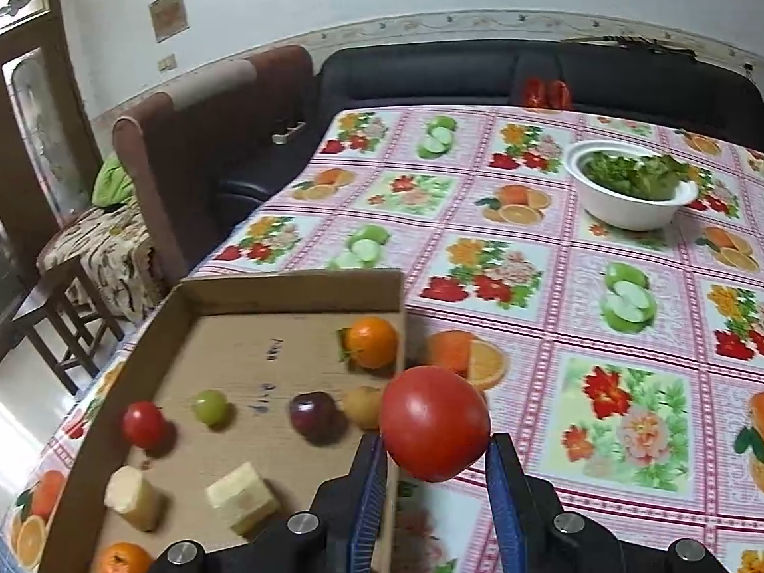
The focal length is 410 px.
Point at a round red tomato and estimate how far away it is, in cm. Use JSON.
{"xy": [434, 418], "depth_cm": 10.9}
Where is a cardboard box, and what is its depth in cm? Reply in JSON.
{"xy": [260, 340], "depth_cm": 29.9}
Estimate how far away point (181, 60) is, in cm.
163.0
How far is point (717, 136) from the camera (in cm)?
109.2
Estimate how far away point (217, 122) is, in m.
1.153
